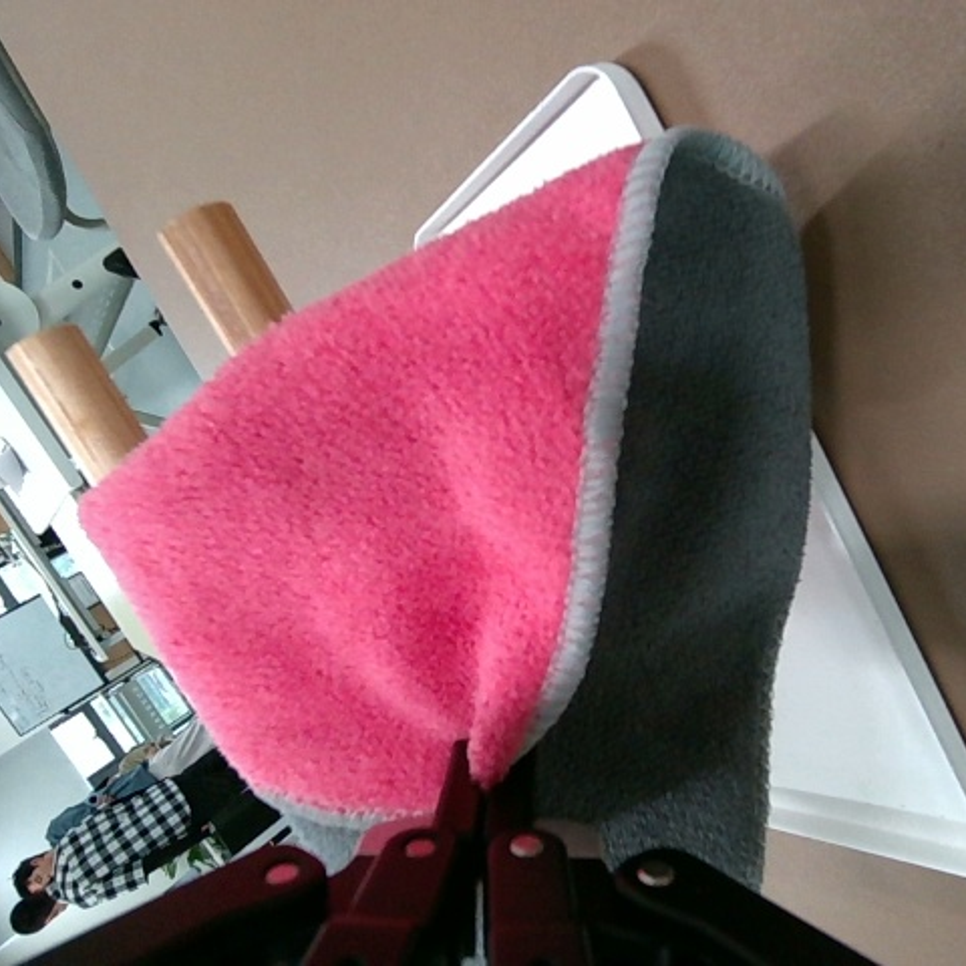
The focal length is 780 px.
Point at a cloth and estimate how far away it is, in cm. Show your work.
Position in the image: (375, 544)
Opposite edges: (109, 476), (808, 513)
Size in pixels = sqrt((808 - 109)**2 + (513 - 476)**2) = 700 px
Actual size ~ 13.7 cm
Distance = focal length * actual size / size in pixels = 780 * 13.7 / 700 = 15.3 cm
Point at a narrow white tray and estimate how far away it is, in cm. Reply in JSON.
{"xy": [878, 747], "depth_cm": 23.0}
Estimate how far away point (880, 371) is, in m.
0.17
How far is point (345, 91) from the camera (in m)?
0.26
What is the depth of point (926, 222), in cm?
15.2
